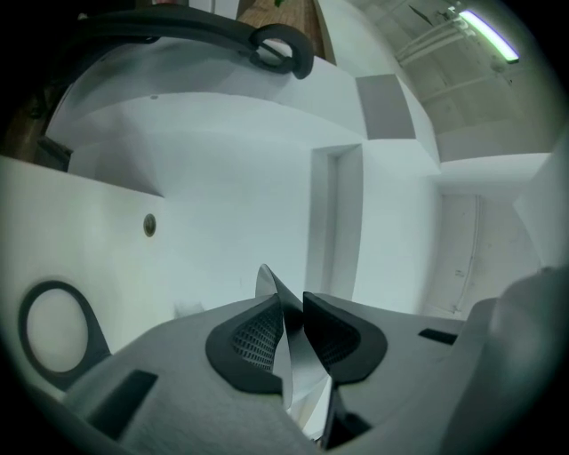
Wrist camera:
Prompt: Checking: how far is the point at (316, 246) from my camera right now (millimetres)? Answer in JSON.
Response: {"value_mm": 597}

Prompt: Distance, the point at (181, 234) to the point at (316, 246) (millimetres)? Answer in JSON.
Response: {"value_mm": 540}

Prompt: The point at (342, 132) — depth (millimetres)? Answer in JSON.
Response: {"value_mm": 416}

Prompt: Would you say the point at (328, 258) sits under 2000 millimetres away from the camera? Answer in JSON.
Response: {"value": true}

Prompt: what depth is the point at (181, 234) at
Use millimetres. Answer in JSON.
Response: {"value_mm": 399}

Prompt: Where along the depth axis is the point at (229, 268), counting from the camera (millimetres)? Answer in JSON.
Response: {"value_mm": 469}

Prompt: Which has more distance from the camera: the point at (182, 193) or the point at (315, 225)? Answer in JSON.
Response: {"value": "point at (315, 225)"}

